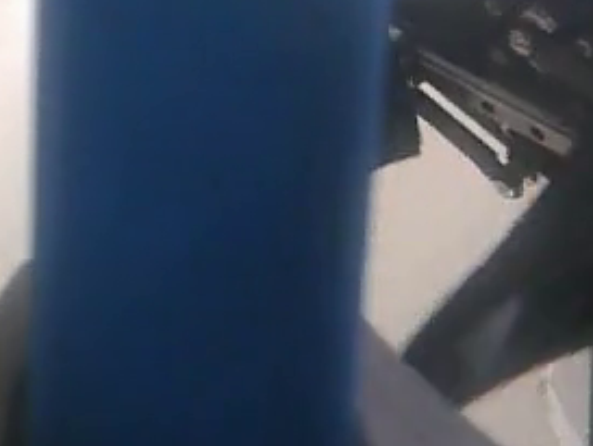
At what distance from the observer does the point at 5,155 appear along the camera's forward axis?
30.5 centimetres

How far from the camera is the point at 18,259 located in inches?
11.56

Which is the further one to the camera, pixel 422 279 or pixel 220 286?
pixel 422 279

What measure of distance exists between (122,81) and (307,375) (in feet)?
0.07

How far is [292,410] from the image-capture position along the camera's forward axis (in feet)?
0.23

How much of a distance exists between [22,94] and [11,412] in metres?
0.26

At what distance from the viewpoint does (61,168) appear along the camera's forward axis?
2.70 inches

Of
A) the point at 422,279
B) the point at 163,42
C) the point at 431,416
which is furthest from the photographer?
the point at 422,279

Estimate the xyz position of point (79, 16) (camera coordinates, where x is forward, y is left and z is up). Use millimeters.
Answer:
(65, 14, 13)

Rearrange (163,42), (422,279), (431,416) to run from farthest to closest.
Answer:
(422,279)
(431,416)
(163,42)

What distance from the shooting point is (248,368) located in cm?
7.0

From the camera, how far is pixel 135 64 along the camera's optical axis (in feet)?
0.21

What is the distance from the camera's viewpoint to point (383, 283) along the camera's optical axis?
0.46 metres

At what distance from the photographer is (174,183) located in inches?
2.65

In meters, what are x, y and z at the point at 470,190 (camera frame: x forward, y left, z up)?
(0.563, -0.089, 0.017)

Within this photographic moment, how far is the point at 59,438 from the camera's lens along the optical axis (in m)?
0.08

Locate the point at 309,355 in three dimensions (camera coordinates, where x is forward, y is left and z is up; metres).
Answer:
(0.072, -0.001, -0.009)

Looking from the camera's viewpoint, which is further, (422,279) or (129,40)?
(422,279)

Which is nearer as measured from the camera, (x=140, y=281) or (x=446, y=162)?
(x=140, y=281)
